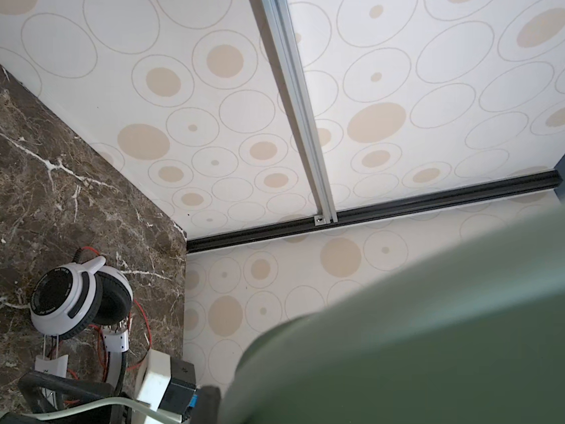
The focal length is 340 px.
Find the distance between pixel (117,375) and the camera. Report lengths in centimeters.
About 54.0 cm from the camera.
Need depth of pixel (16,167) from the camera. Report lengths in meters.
That's 0.449 m.
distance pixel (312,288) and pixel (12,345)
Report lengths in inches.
Best guess: 26.7 in.
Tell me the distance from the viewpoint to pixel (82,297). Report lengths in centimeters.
About 42.3 cm.
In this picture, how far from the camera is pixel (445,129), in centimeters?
It's about 72.3 cm away.
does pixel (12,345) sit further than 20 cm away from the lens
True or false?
True.
